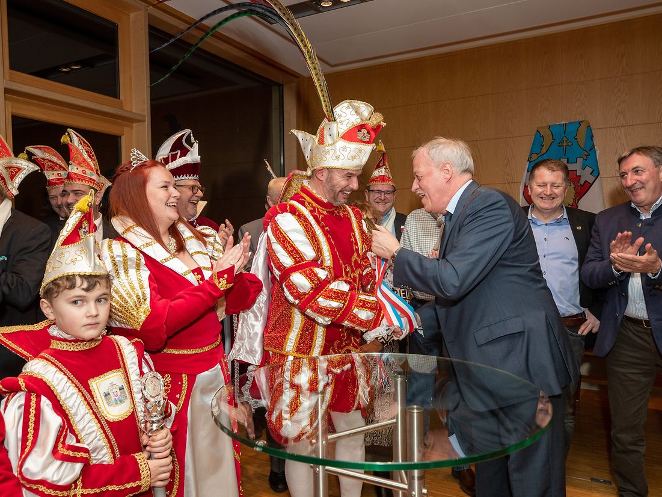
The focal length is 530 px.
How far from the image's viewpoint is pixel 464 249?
6.11ft

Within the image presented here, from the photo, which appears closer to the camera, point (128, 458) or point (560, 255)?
point (128, 458)

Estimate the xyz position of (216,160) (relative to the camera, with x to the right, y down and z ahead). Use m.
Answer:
(-1.17, -0.89, 5.44)

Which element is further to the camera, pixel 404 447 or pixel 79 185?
pixel 79 185

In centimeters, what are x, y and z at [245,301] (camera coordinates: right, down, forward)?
(-35, 22, 219)

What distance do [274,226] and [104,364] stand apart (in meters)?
0.91

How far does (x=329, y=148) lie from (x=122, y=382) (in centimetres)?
124

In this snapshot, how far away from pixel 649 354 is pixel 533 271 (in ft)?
3.52

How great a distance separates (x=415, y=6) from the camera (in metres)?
4.27

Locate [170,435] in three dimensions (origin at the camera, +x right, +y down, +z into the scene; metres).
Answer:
(-0.45, 0.52, 1.49)

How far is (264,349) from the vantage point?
7.64 feet

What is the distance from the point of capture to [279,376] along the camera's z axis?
1.82 metres

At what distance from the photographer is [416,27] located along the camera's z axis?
188 inches

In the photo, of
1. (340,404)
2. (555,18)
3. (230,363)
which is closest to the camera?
(340,404)

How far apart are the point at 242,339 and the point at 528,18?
12.8ft

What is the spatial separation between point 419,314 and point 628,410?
1.19 metres

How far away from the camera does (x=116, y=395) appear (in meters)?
1.46

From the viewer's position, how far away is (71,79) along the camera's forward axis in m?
3.82

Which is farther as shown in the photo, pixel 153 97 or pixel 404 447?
pixel 153 97

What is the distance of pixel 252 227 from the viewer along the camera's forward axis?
369cm

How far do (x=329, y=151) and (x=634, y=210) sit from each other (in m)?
1.66

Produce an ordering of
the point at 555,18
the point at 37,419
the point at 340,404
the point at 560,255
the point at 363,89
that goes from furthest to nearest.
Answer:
the point at 363,89
the point at 555,18
the point at 560,255
the point at 340,404
the point at 37,419

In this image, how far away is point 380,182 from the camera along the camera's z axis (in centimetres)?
390
